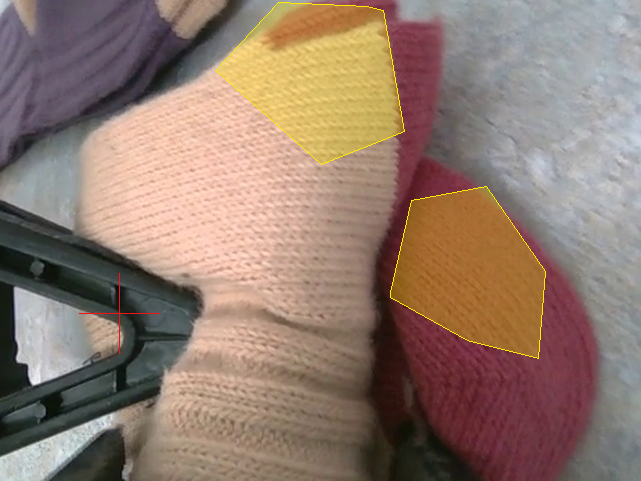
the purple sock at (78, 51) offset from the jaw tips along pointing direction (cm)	16.2
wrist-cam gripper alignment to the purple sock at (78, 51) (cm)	left 7.3; up 5.3
